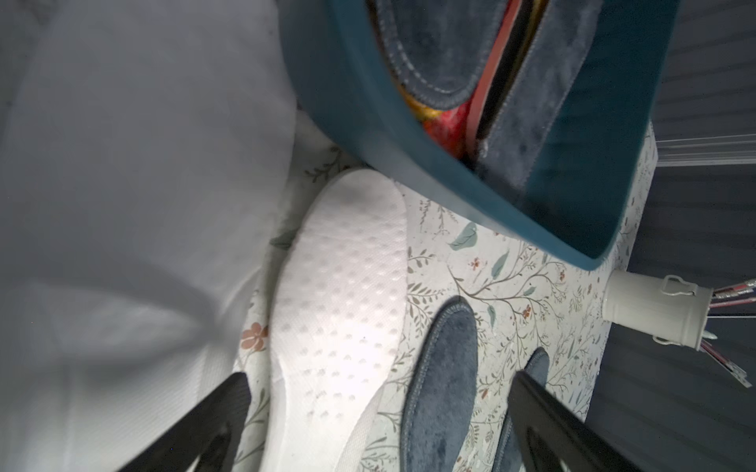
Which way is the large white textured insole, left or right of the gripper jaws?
left
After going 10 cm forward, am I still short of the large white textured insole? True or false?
false
